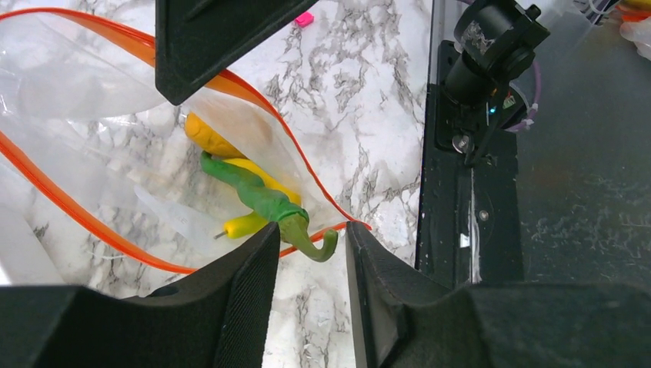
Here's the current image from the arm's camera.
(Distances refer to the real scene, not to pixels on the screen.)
distance from the spot at pixel (551,103) to the spot at pixel (485,167)?
About 179 mm
In this photo, does the spot at pixel (267,84) lie less than 760 mm from the point the shot was taken from? True or false?
True
Could you estimate how far the spot at pixel (305,294) is from the camera?
About 332 mm
Relative to the camera, is the spot at pixel (520,206) farther off than the spot at pixel (37,240)? True or false?
True
Give the 3D distance separating the spot at pixel (305,294) and the spot at pixel (267,84).
About 271 mm
Can you tell how far the spot at pixel (485,167) is from the camera?
About 424 mm
Looking at this photo, what's the depth of the spot at pixel (551,103)?
About 491 mm
distance the spot at pixel (37,240) and the spot at pixel (317,104)
About 326 mm
